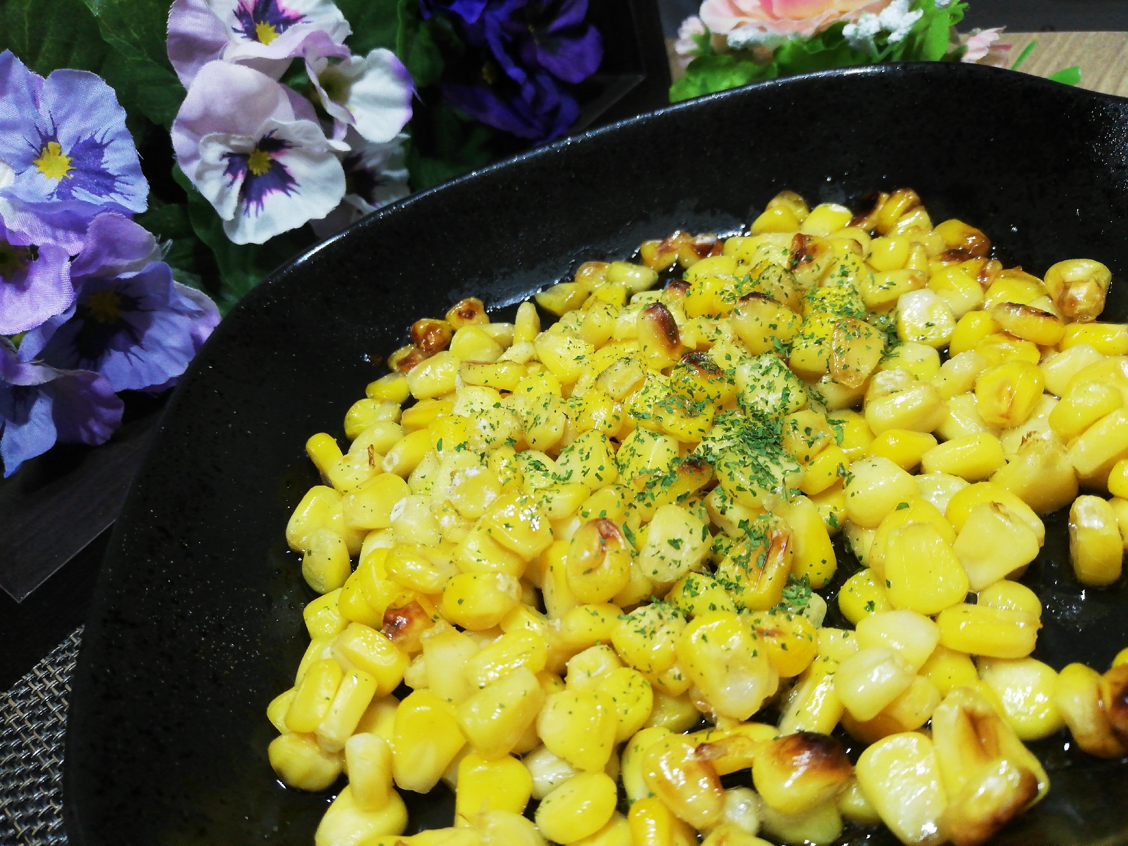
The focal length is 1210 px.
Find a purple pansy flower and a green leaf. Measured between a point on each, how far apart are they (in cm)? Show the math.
Purple pansy flower: at (125, 313), depth ≈ 26.2 cm
Green leaf: at (238, 255), depth ≈ 28.4 cm
Difference in the image plane ≈ 2.4 cm
Depth difference = 28.4 - 26.2 = 2.2 cm
Distance = sqrt(difference in the image plane^2 + depth difference^2) = sqrt(2.4^2 + 2.2^2) = 3.3 cm
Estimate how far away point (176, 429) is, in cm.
23.1
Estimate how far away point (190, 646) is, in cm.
21.2
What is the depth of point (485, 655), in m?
0.200
